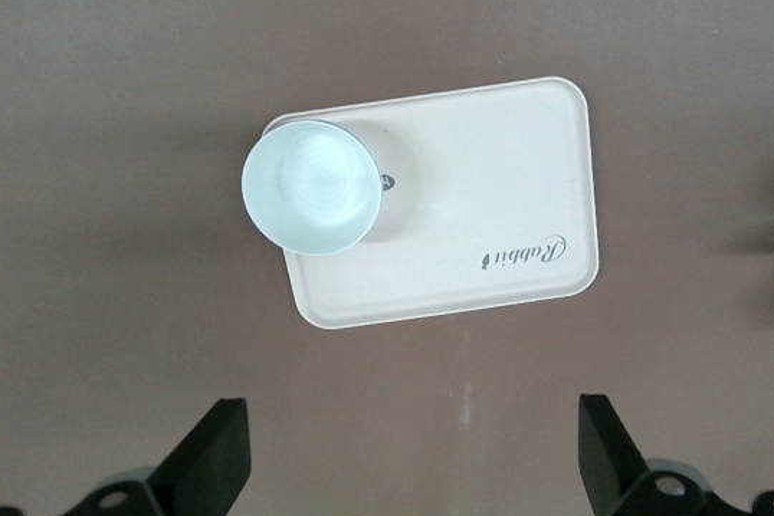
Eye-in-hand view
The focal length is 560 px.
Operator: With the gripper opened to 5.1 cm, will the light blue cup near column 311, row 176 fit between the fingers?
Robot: no
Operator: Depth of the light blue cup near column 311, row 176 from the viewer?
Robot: 51.6 cm
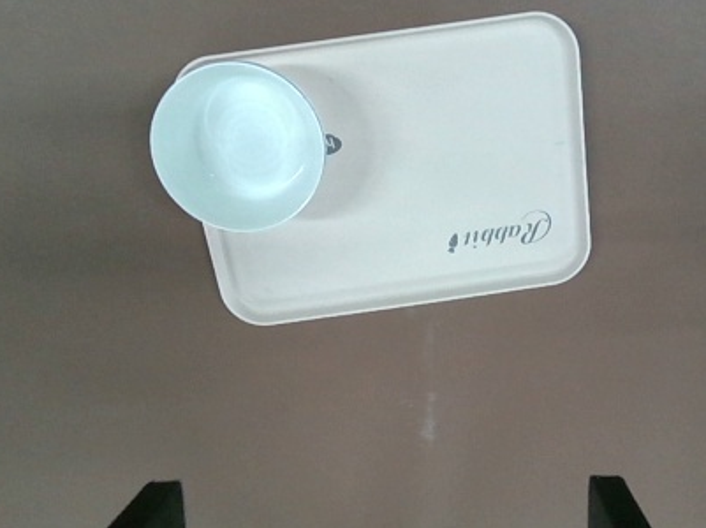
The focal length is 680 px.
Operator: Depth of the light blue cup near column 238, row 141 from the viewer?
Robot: 51.0 cm
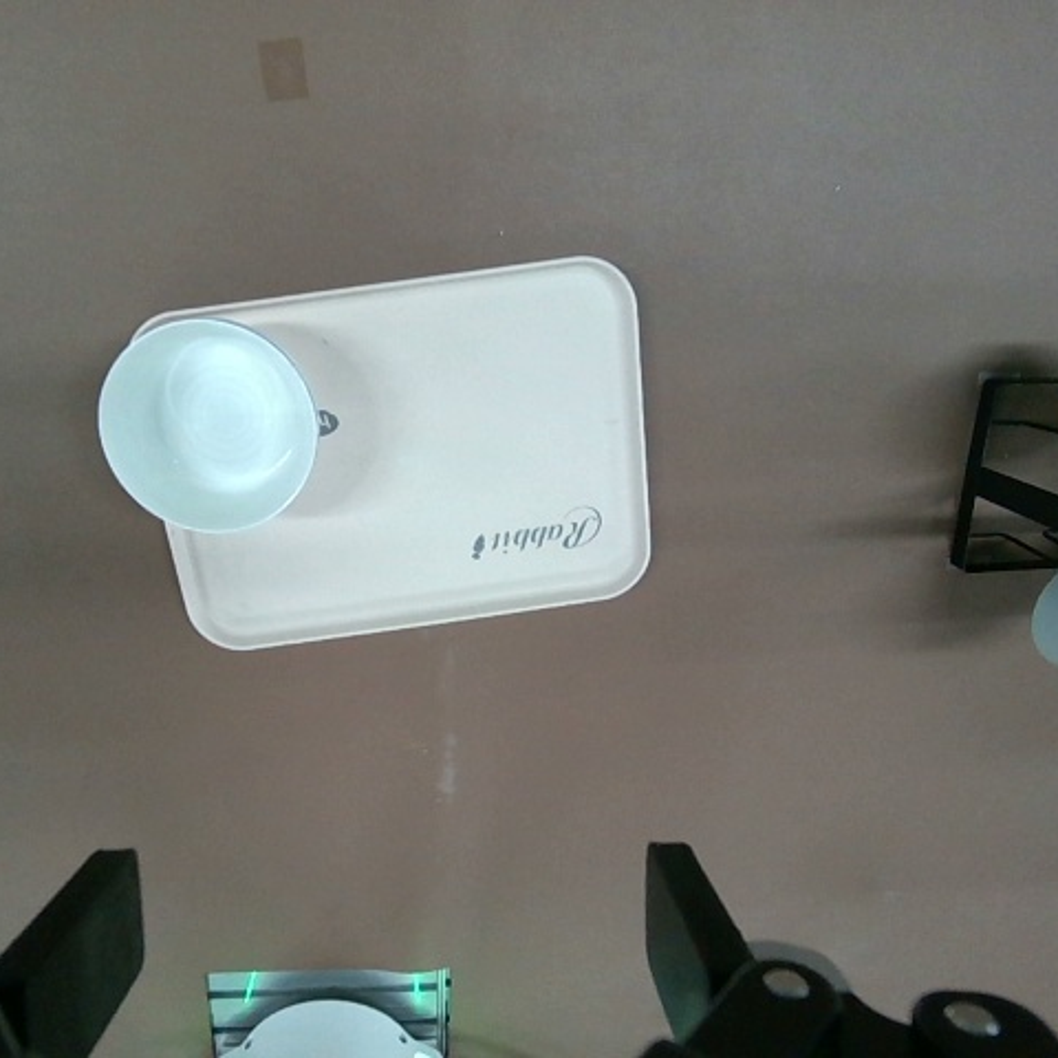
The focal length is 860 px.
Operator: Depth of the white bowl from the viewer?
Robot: 50.8 cm
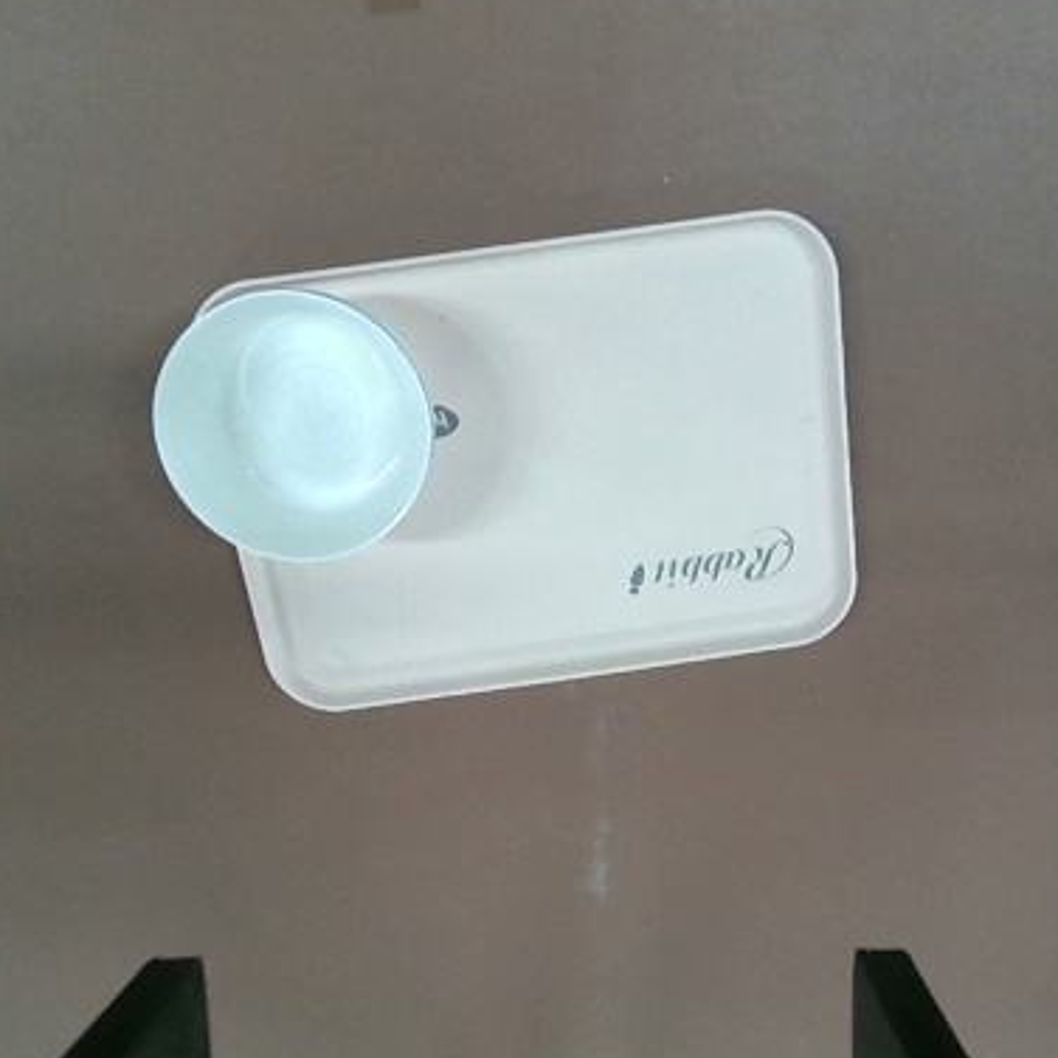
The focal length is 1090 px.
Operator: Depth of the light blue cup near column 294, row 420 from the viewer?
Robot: 51.1 cm
